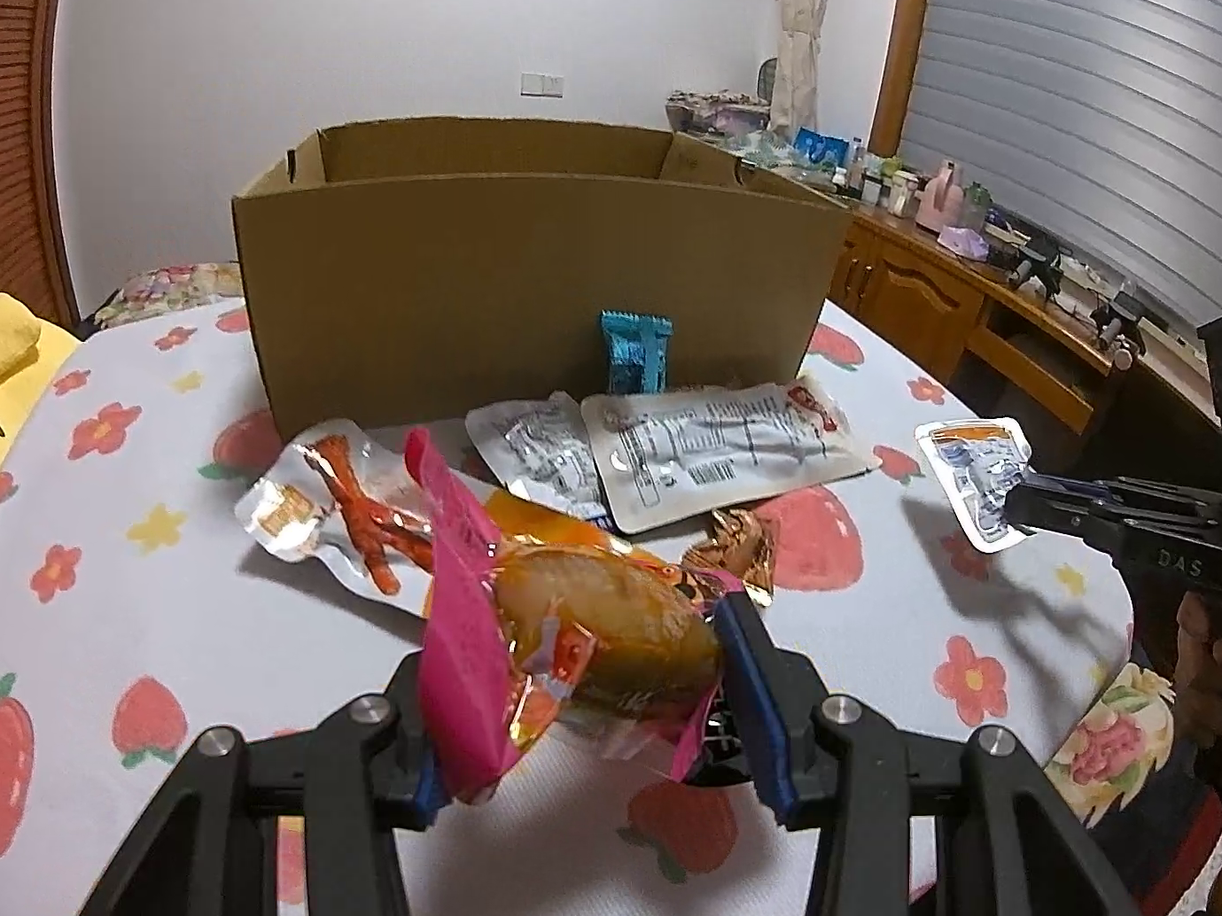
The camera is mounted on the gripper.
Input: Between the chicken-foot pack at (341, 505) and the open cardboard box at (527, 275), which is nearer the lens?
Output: Of the chicken-foot pack at (341, 505) and the open cardboard box at (527, 275), the one nearer the lens is the chicken-foot pack.
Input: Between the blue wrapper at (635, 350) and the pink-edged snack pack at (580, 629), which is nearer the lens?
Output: Of the blue wrapper at (635, 350) and the pink-edged snack pack at (580, 629), the one nearer the lens is the pink-edged snack pack.
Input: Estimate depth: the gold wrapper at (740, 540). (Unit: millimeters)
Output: The depth of the gold wrapper at (740, 540) is 213 millimeters.
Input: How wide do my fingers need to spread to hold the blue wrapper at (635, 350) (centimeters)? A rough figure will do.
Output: Width-wise, the blue wrapper at (635, 350) comes in at 3 centimeters.
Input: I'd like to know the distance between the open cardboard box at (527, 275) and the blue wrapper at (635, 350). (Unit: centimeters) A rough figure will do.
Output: The segment joining the open cardboard box at (527, 275) and the blue wrapper at (635, 350) has a length of 6 centimeters.
